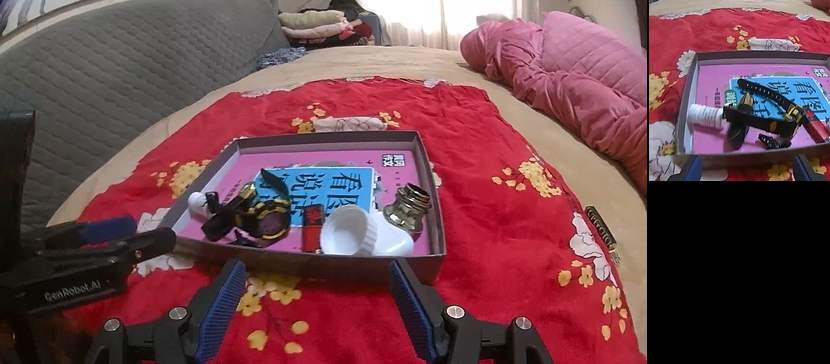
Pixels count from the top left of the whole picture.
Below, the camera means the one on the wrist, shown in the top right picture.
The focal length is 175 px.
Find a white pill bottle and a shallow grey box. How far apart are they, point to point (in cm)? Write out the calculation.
White pill bottle: at (706, 114), depth ≈ 21.7 cm
Shallow grey box: at (780, 159), depth ≈ 19.9 cm
Difference across the image ≈ 10.6 cm
Depth difference = 21.7 - 19.9 = 1.8 cm
Total distance = √(difference across the image² + depth difference²) = √(10.6² + 1.8²) = 10.8 cm
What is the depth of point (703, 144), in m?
0.213
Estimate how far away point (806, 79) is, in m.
0.330
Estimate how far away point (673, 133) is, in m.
0.216
